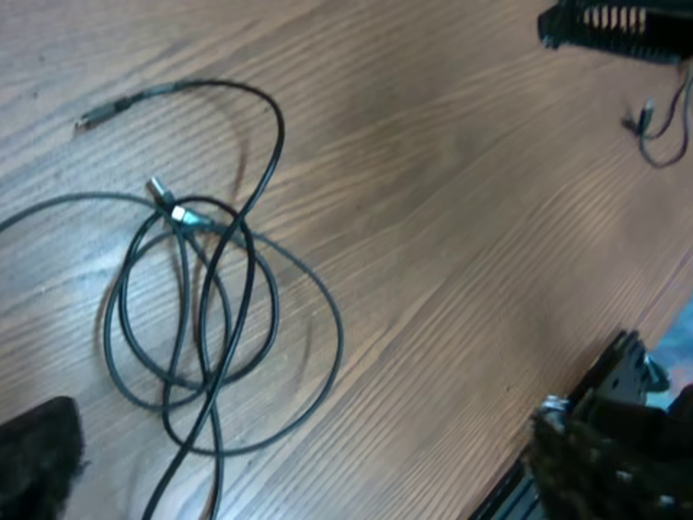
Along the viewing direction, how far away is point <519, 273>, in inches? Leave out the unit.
21

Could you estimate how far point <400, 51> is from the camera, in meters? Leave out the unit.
0.47

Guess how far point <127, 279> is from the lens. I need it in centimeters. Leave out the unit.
31

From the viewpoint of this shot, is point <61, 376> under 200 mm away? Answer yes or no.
no

